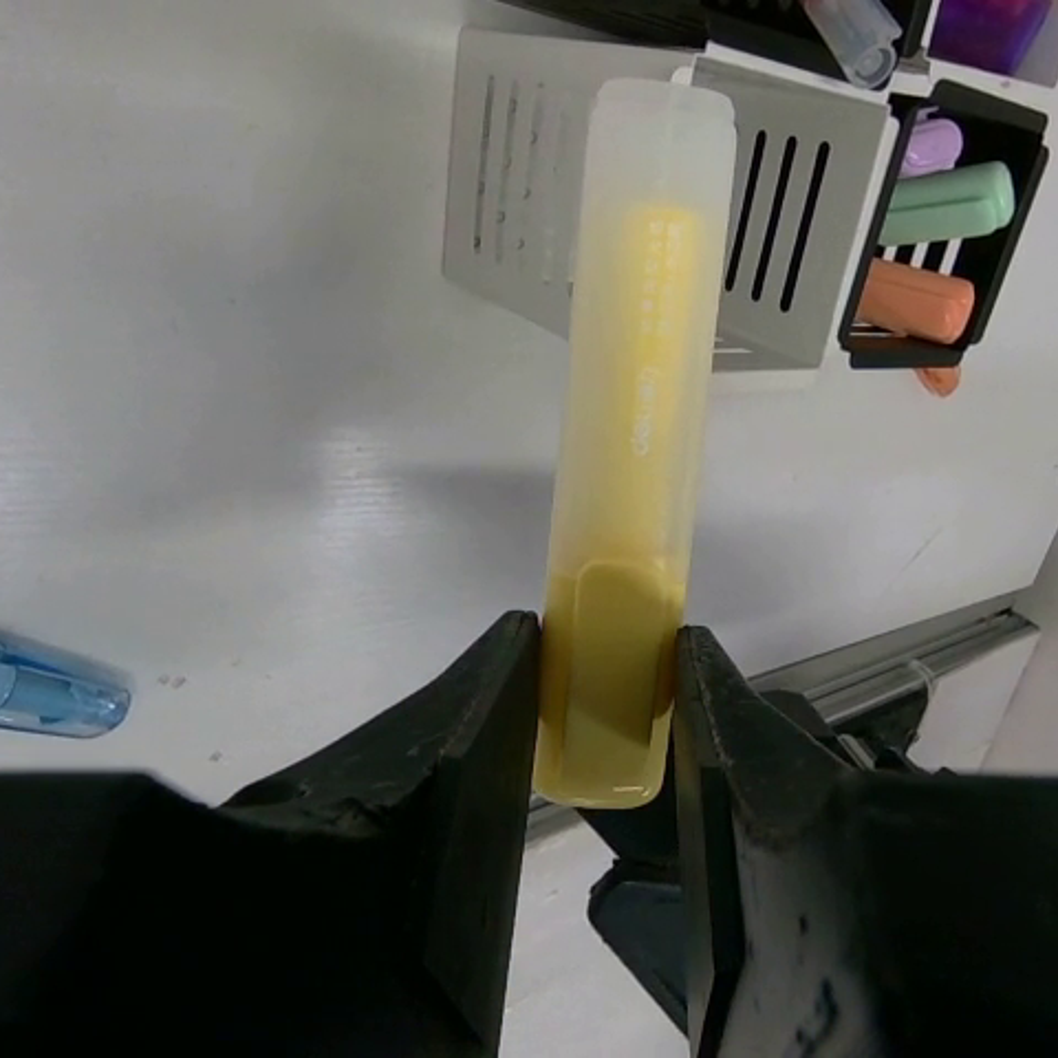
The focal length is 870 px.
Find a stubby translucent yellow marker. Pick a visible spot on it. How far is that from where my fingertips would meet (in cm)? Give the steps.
Where the fingertips would meet: pixel (603, 633), depth ~ 14.9 cm
Stubby translucent yellow marker: pixel (662, 153), depth ~ 12.9 cm
Forward = object depth - fingertip depth = 12.9 - 14.9 = -2.0 cm
Right of the fingertips ~ 1.0 cm
Down from the fingertips ~ -7.4 cm
Straight-line distance = sqrt(forward**2 + right**2 + down**2) = sqrt((-2.0)**2 + 1.0**2 + (-7.4)**2) = 7.7 cm
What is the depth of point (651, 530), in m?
0.14
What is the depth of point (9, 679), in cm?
24.8
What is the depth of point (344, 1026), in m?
0.06
